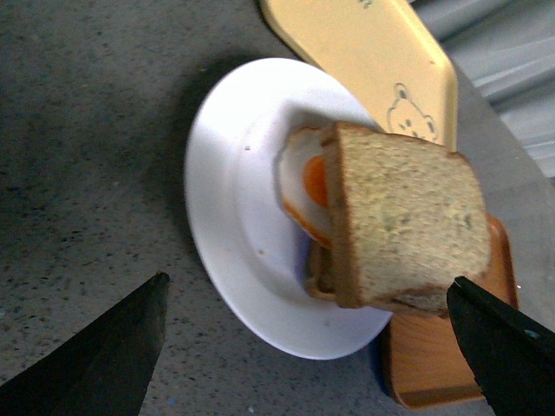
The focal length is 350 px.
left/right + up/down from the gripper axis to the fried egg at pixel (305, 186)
1.1 centimetres right and 3.5 centimetres down.
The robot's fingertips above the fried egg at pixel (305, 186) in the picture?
No.
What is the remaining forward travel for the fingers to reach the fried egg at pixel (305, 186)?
14.0 centimetres.
